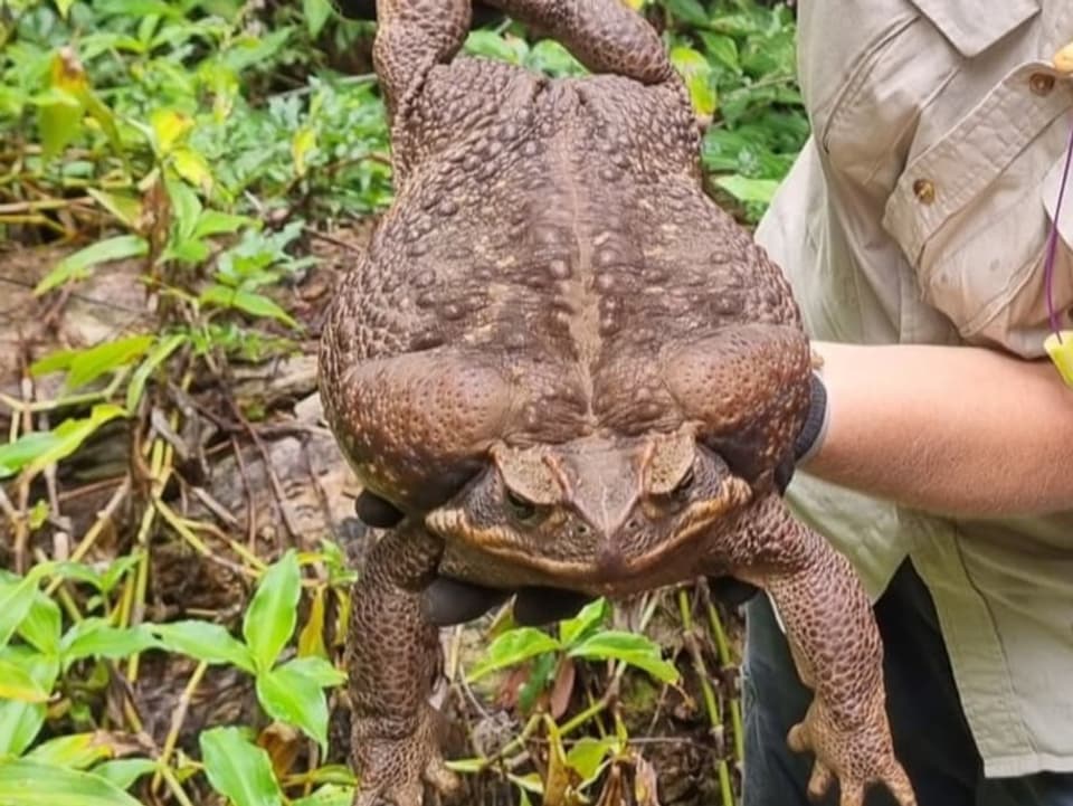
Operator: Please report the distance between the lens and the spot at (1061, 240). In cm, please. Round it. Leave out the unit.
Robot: 110
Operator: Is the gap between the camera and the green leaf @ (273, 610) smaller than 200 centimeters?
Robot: yes
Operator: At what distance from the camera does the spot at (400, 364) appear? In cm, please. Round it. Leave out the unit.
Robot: 98
